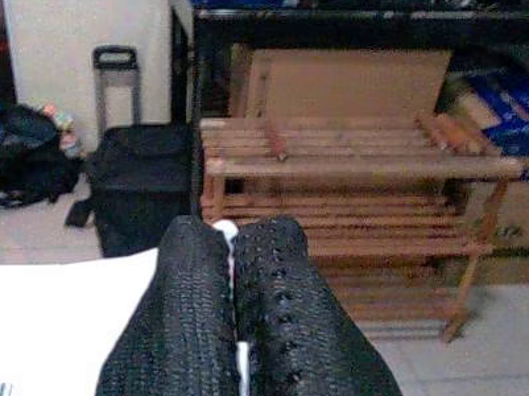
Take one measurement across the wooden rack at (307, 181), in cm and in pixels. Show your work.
Physical span ≈ 59.9 cm
Endpoints: (203, 143), (490, 250)
Apparent span = √((490 - 203)² + (250 - 143)²) = 306 px
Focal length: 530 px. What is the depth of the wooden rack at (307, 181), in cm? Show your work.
Depth = focal length × physical span / apparent span = 530 × 59.9 / 306 = 103.7 cm
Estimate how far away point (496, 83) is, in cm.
124.9
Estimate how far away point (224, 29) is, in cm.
106.6
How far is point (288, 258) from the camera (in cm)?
8.0
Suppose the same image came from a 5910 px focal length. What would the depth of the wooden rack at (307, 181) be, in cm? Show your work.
Depth = focal length × physical span / apparent span = 5910 × 59.9 / 306 = 1156.9 cm
